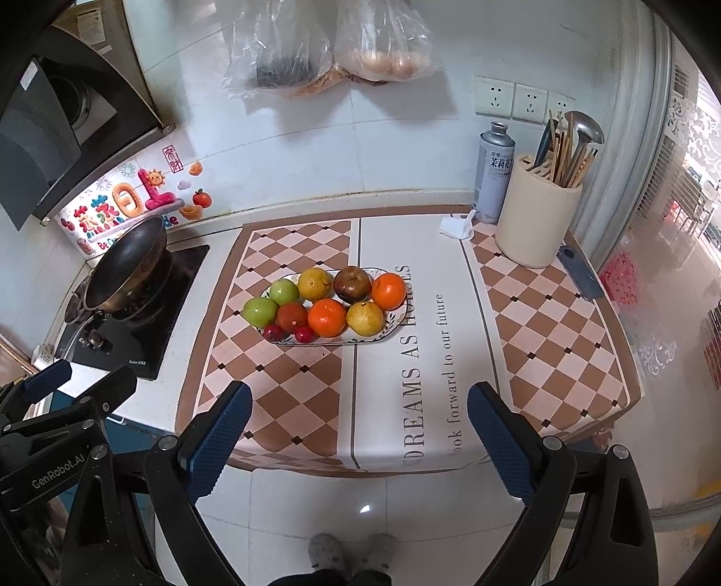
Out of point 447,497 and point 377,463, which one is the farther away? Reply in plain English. Point 447,497 is more distant.
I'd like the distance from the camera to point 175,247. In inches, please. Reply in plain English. I'd say 28.8 inches.
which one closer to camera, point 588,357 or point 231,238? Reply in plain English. Closer: point 588,357
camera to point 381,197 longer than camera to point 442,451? Yep
